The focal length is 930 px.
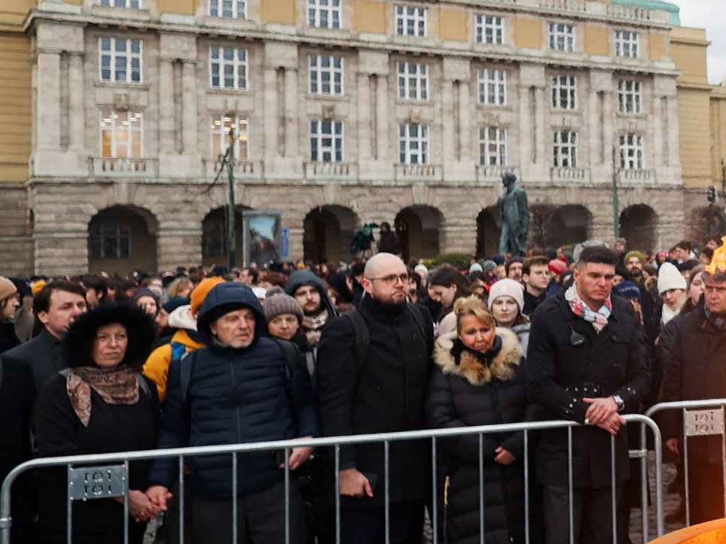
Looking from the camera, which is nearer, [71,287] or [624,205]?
[71,287]

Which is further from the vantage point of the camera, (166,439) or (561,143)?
(561,143)

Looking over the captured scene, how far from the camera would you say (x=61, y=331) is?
20.5 feet

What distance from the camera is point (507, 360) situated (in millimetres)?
5655

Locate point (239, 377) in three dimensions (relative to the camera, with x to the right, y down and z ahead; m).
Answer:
(-0.69, 0.60, 5.40)

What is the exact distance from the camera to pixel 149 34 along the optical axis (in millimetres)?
44684

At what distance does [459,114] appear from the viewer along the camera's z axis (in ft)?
164

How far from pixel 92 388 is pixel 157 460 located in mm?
531

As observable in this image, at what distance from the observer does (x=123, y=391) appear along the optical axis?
209 inches

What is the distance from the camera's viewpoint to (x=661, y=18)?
55130 mm

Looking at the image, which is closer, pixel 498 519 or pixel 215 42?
pixel 498 519

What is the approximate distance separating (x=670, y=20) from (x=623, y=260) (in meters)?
53.1

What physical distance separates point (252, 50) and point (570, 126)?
18.8 meters

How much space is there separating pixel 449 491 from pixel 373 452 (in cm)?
51

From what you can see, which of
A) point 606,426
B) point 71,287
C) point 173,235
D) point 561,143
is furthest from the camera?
point 561,143

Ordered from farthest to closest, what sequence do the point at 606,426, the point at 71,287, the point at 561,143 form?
1. the point at 561,143
2. the point at 71,287
3. the point at 606,426

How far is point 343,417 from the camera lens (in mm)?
5552

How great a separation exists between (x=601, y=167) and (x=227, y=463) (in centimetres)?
5020

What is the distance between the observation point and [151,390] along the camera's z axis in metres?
5.45

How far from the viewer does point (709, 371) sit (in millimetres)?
6055

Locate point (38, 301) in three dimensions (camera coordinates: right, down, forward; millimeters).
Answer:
(-2186, 200, 6585)

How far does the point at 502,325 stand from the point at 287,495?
90.0 inches

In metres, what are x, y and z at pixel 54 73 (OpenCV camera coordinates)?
(-13.51, -8.80, 42.82)
